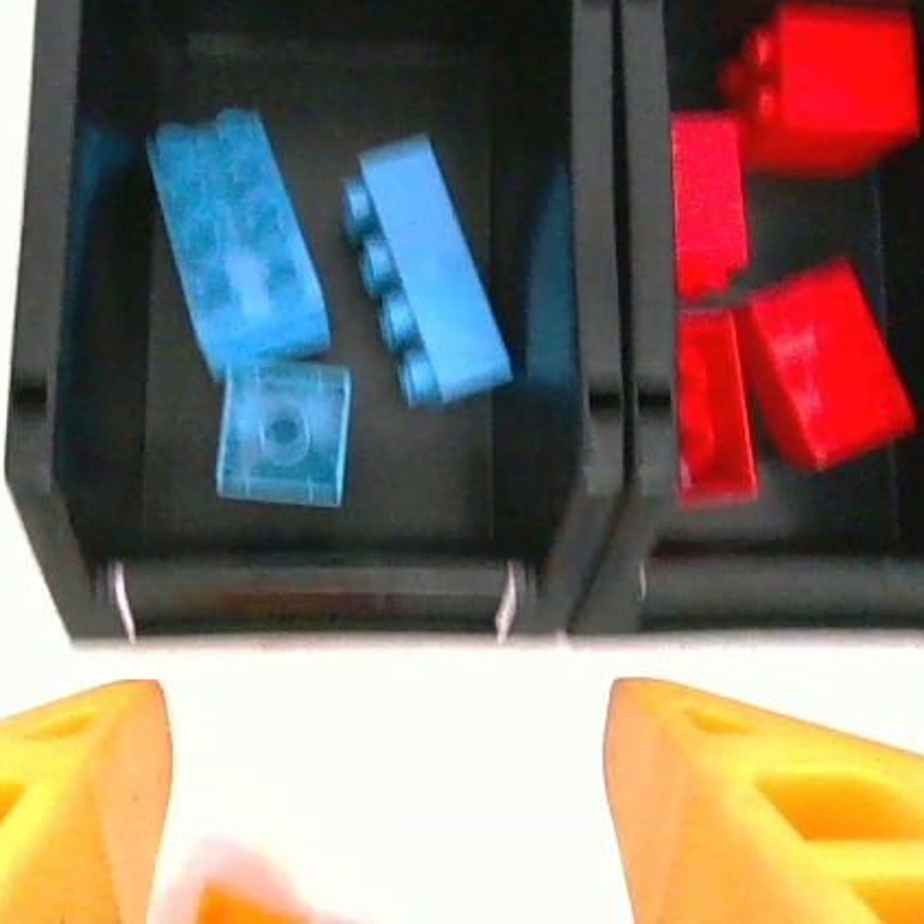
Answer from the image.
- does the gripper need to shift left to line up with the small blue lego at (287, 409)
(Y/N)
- Y
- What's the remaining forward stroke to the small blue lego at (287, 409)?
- 13.1 centimeters
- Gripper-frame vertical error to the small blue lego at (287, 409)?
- down 2.7 centimeters
